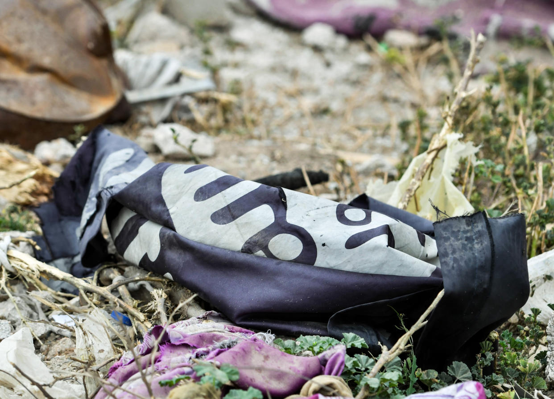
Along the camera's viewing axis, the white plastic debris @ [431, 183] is 78.7 centimeters out.
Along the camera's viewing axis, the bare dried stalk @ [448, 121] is 80.8 centimeters out.
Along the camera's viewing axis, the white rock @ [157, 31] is 158.5 centimeters out.
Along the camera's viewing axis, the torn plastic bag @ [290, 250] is 63.2 centimeters out.
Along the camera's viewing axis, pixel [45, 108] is 109.7 centimeters out.
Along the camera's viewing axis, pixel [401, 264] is 62.0 centimeters out.
